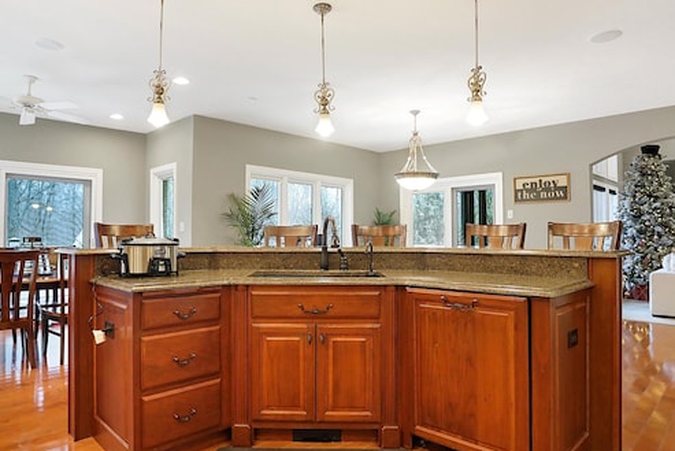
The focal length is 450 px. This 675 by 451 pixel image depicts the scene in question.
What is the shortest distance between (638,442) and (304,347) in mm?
1831

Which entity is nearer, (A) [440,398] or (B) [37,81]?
(A) [440,398]

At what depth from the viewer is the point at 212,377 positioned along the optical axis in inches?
88.7

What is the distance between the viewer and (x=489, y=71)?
436 cm

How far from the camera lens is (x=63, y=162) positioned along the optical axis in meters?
5.79

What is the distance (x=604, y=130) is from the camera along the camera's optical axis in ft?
19.7

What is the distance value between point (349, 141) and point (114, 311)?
568 cm

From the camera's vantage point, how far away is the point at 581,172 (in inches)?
241

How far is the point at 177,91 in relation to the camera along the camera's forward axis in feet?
15.7

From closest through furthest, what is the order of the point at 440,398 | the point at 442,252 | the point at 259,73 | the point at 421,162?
the point at 440,398 < the point at 442,252 < the point at 259,73 < the point at 421,162

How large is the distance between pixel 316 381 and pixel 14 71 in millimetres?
4133

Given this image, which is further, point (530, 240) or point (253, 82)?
point (530, 240)

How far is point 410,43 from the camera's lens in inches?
146

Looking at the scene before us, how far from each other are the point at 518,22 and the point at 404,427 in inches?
114

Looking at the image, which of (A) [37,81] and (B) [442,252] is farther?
(A) [37,81]

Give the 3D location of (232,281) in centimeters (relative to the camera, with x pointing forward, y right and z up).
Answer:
(226, -54, -29)

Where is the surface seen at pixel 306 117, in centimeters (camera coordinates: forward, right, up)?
(590, -42, 141)

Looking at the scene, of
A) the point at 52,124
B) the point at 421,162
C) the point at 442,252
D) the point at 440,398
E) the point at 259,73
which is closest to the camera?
the point at 440,398

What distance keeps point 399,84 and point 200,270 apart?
9.77 feet

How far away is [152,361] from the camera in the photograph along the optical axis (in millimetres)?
2046

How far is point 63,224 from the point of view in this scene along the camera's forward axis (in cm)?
594

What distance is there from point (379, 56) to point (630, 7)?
1.80m

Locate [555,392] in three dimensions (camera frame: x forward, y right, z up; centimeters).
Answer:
(185, 88, -68)
